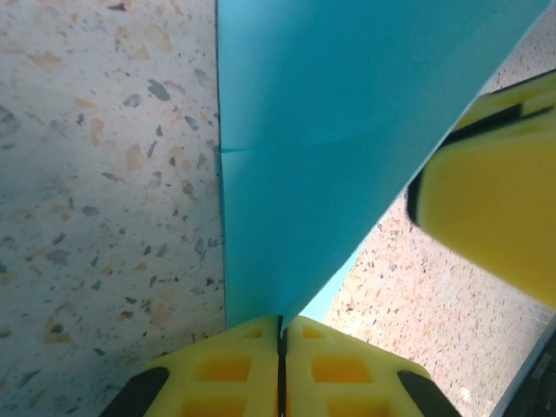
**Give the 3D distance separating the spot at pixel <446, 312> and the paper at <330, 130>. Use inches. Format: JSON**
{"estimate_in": 5.4}

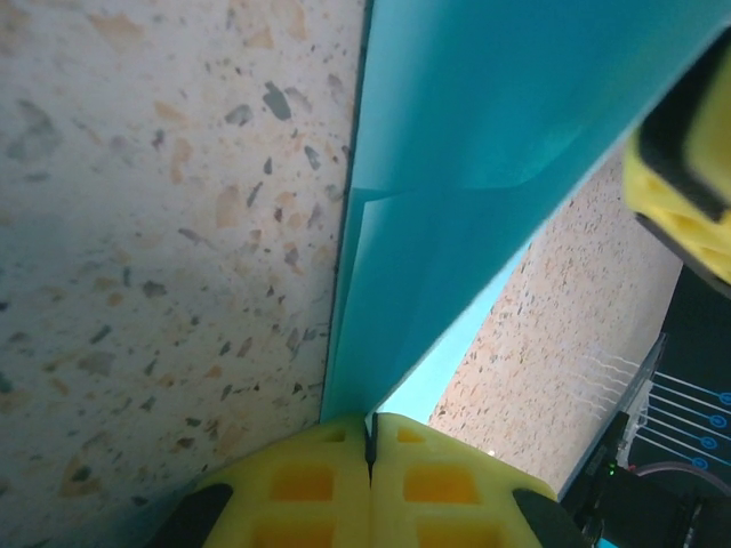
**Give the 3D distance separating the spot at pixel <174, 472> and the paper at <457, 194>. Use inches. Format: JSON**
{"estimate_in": 2.6}

